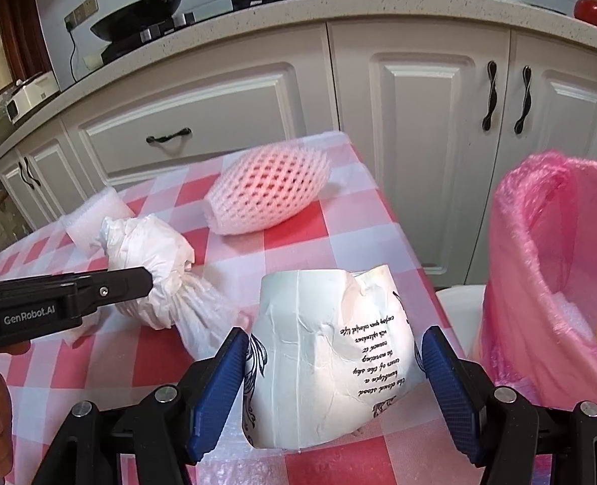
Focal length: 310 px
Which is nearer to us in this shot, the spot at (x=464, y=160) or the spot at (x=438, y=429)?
spot at (x=438, y=429)
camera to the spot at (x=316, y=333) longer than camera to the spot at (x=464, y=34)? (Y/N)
N.
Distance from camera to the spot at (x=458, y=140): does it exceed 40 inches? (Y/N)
N.
